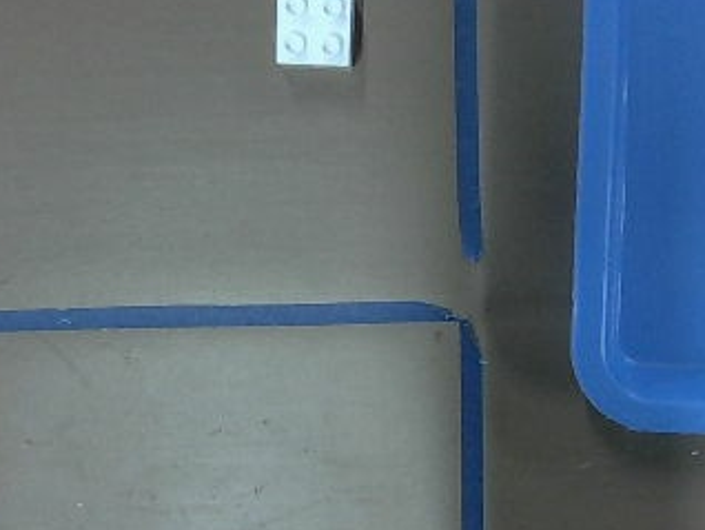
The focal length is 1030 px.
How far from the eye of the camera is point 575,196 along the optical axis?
462 millimetres

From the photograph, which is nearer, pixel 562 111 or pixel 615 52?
pixel 615 52

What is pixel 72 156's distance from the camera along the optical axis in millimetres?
478

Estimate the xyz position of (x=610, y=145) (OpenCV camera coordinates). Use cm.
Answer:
(10.8, -5.0, 42.8)

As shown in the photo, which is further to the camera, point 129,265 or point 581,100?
point 129,265

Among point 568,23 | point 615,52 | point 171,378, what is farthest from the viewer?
point 171,378

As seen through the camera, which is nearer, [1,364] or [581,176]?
[581,176]

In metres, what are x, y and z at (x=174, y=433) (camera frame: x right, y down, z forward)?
(-0.084, 0.080, 0.488)

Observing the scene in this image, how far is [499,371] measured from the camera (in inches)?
18.63

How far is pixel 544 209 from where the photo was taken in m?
0.464

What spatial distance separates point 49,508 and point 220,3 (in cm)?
25.1

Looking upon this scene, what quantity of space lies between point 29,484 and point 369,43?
262mm

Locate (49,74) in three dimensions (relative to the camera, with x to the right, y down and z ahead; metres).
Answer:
(-0.137, -0.087, 0.475)

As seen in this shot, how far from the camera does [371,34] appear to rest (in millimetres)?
463

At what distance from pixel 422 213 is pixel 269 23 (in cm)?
11.0

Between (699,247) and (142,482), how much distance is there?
0.922 feet

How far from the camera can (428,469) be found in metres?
0.480

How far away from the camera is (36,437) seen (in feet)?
1.617

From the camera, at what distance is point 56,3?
0.472 meters

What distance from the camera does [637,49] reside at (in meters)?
0.453

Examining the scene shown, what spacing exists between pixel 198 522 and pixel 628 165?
0.261 m

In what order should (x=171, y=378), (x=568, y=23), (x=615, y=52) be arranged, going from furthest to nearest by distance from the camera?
(x=171, y=378)
(x=568, y=23)
(x=615, y=52)

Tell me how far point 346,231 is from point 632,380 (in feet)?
0.475
